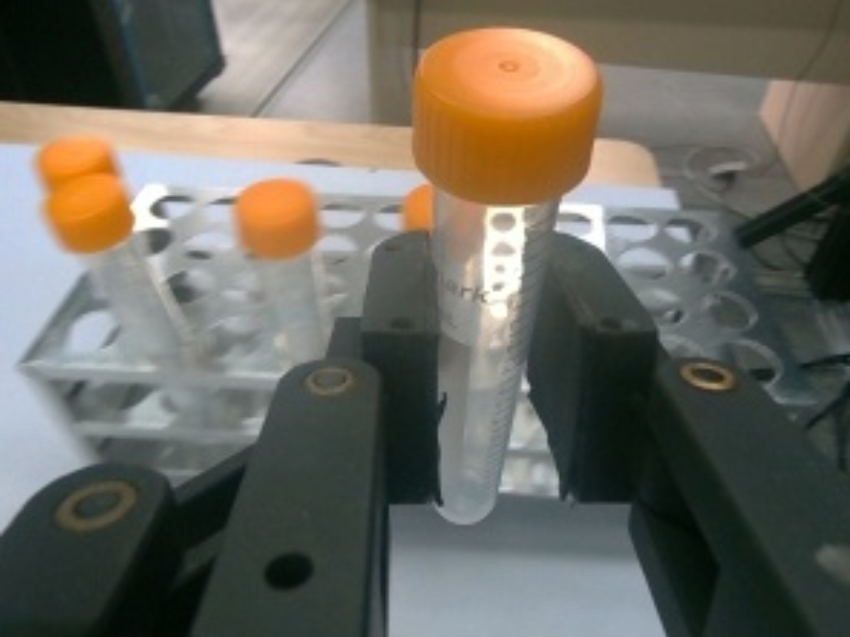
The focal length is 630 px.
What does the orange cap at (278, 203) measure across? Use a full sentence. Width-wise, the orange cap at (278, 203) comes in at 0.021 m.
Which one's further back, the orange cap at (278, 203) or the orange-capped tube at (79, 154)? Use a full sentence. When the orange cap at (278, 203) and the orange-capped tube at (79, 154) are compared by camera distance, the farther is the orange-capped tube.
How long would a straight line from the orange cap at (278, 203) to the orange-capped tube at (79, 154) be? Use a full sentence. The orange cap at (278, 203) and the orange-capped tube at (79, 154) sit about 0.070 m from each other.
